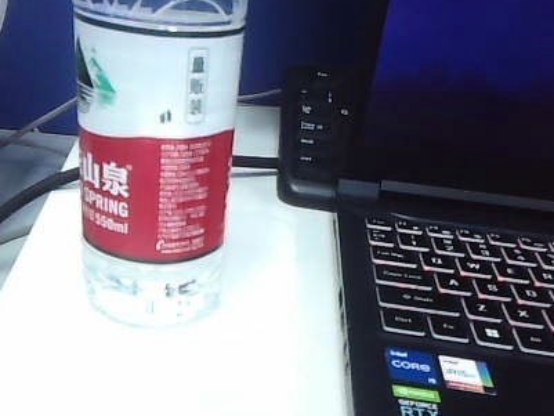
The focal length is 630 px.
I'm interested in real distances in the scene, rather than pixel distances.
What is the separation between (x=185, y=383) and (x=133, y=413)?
25mm

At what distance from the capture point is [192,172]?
0.244m

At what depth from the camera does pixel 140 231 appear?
0.249 metres

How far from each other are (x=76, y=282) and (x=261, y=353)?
0.095 meters

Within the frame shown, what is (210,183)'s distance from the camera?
0.826ft

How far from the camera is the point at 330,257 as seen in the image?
340 millimetres

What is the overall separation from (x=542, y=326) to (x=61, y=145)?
0.415 metres

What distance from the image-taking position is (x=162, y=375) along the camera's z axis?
0.240 meters

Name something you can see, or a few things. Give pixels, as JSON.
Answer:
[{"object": "water bottle", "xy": [159, 133]}]

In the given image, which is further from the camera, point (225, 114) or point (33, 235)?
point (33, 235)

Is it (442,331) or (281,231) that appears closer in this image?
(442,331)

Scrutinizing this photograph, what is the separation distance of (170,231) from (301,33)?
1.179 feet

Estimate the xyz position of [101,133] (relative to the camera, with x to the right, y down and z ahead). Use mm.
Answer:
(-66, -28, 235)

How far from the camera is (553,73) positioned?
0.359m

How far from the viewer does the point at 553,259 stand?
1.127 ft

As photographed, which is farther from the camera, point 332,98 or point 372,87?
point 332,98

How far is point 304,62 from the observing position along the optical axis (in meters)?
0.577

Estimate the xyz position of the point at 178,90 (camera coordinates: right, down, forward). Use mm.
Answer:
(-35, -42, 227)
